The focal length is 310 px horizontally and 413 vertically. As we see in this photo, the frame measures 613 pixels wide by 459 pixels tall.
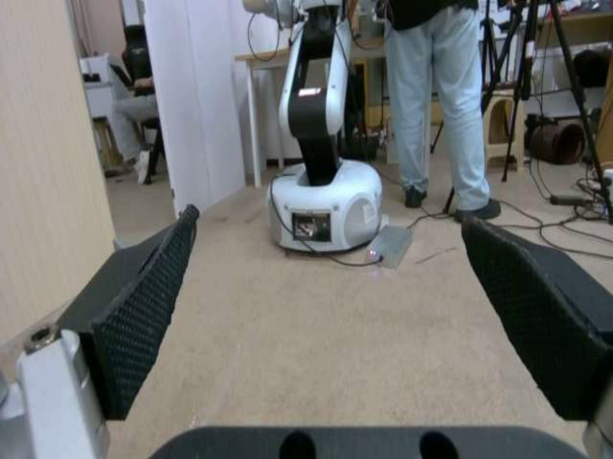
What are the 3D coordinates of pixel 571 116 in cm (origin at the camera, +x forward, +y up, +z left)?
(215.8, 61.2, -183.5)

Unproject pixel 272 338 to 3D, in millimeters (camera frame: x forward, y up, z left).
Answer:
(925, -235, 108)

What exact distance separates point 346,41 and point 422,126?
50.3cm

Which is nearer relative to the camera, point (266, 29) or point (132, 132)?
point (266, 29)

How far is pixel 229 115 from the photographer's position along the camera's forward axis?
199.9 centimetres

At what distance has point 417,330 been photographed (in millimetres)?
889

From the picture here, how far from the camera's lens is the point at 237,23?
2032mm

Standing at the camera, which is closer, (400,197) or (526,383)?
(526,383)

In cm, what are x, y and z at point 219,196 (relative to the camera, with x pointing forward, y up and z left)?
(199.9, 17.7, 57.4)

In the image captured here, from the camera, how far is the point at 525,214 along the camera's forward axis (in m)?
1.442

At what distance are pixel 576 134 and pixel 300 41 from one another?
184.0cm

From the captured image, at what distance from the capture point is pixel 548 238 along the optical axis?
124.2cm

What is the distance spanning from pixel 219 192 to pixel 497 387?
1.697 meters

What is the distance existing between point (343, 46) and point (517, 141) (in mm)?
1356

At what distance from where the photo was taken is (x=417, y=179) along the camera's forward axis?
161.1cm

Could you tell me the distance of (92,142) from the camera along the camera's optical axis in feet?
4.037

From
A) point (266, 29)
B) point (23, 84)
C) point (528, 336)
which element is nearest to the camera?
point (528, 336)

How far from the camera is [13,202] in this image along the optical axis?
100.6 cm

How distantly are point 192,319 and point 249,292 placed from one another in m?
0.204

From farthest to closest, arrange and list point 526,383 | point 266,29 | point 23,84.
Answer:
point 266,29 → point 23,84 → point 526,383

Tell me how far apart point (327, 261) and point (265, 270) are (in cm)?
25.1

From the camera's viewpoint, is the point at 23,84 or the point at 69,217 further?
the point at 69,217

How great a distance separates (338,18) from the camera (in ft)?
4.282
